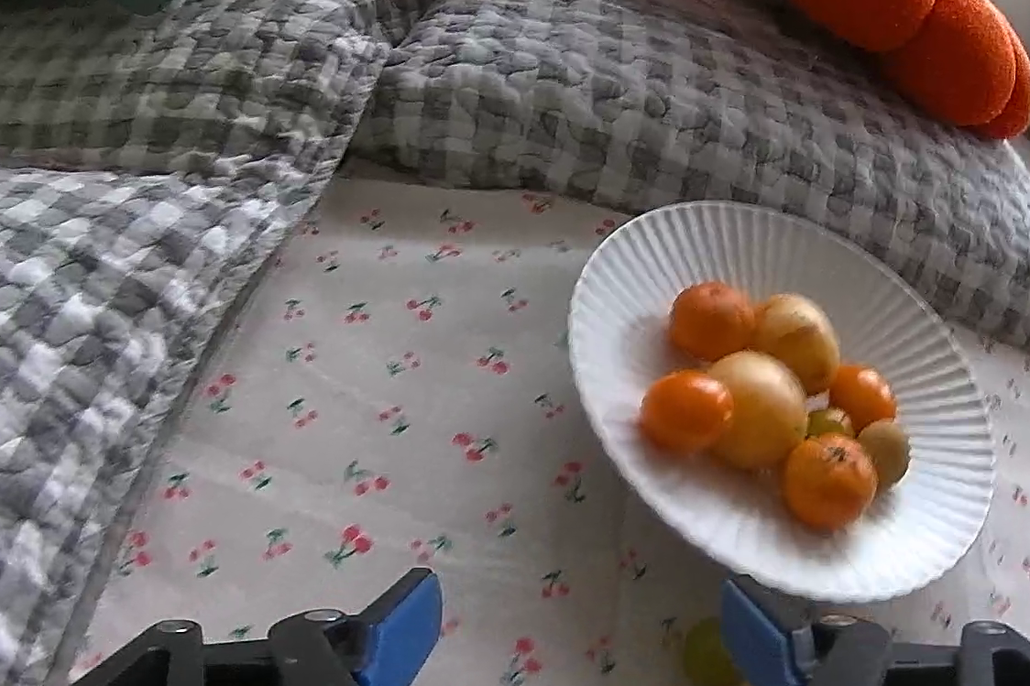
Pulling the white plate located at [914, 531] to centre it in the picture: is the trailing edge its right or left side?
Right.
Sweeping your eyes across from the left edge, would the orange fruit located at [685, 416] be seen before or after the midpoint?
After.
